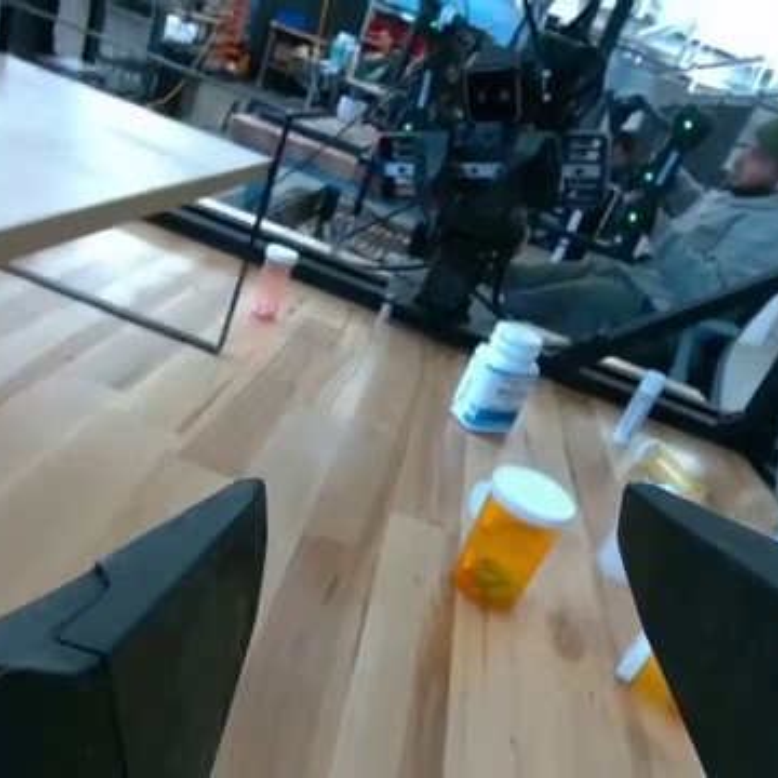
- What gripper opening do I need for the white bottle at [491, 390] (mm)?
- I'd estimate 53 mm.
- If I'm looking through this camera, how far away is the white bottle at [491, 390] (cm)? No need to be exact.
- The camera is 56 cm from the white bottle at [491, 390].
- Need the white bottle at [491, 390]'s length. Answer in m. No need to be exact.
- It's 0.09 m long.
